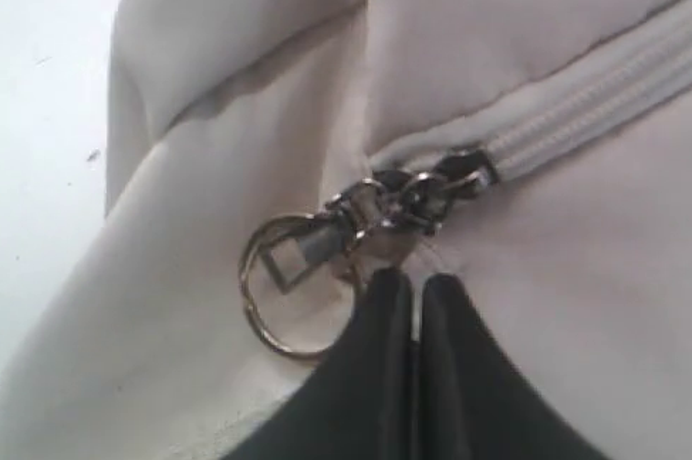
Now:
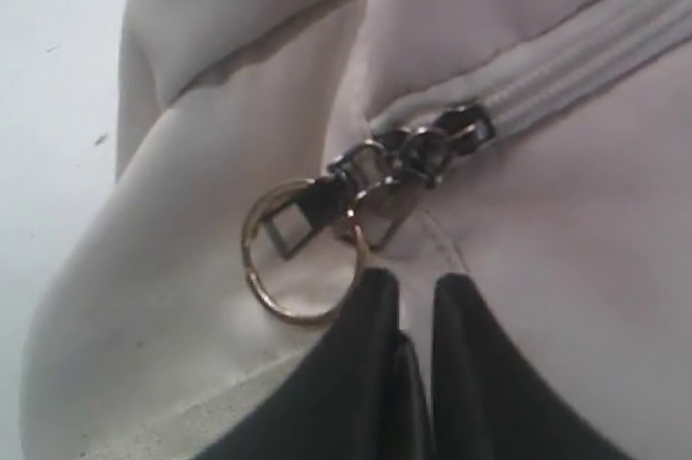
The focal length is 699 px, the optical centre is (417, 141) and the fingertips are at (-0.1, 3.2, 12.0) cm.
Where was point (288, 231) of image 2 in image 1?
[285, 265]
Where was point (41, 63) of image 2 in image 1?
[34, 72]
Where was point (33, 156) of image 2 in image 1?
[23, 171]
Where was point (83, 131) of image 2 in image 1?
[74, 146]
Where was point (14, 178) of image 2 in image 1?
[3, 193]
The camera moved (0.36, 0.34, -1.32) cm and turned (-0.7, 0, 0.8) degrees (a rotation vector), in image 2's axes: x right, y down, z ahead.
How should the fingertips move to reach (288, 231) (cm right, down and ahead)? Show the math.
Match in image 1: (285, 265)
Lens distortion: small
Without the rotation = (285, 265) rotated by (0.7, 0, -0.8) degrees = (287, 258)
Shift in y = 258 - 231 = 27 px
Pixels from centre = 258 - 141 = 117 px
Depth = (focal length * move down - pixels from centre * move ahead) / shift = (699 * 0.34 - 117 * (-1.32)) / 27 = (237.66 - (-154.44)) / 27 = 392.1 / 27 = 14.5 cm
Right of the camera = (x - centre x) * depth / focal length = (288 - 417) * 14.5 / 699 = -2.7 cm
Down from the camera = (y - centre y) * depth / focal length = (231 - 141) * 14.5 / 699 = 1.9 cm
Offset = (right, down, depth) - fingertips = (-2.7, 1.9, 14.5) - (-0.1, 3.2, 12.0) = (-2.6, -1.3, 2.5) cm
If I closed now, would that point be between the fingertips? no
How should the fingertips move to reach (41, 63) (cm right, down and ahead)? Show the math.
Match in image 1: (34, 72)
Lens distortion: small
Without the rotation = (34, 72) rotated by (0.7, 0, -0.8) degrees = (33, 69)
Shift in x = 33 - 41 = -8 px, too small to triangulate
Estimated depth ≈ 27.2 cm
Right of the camera = (x - centre x) * depth / focal length = (41 - 417) * 27.2 / 699 = -14.6 cm
Down from the camera = (y - centre y) * depth / focal length = (63 - 141) * 27.2 / 699 = -3.0 cm
Offset = (right, down, depth) - fingertips = (-14.6, -3.0, 27.2) - (-0.1, 3.2, 12.0) = (-14.5, -6.2, 15.2) cm
If I closed now, would that point be between the fingertips? no
